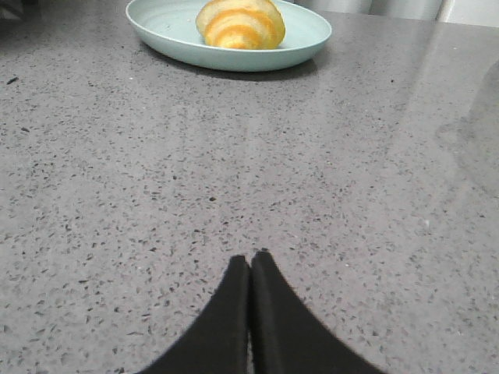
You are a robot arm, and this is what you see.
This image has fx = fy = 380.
Operator: What distance separates the bread at column 240, row 23 from the camera in cm? Number only.
Robot: 33.3
Operator: the move, not forward, that aims the claw at the bread at column 240, row 23 in cm?
Robot: left: 0.7, then up: 8.0
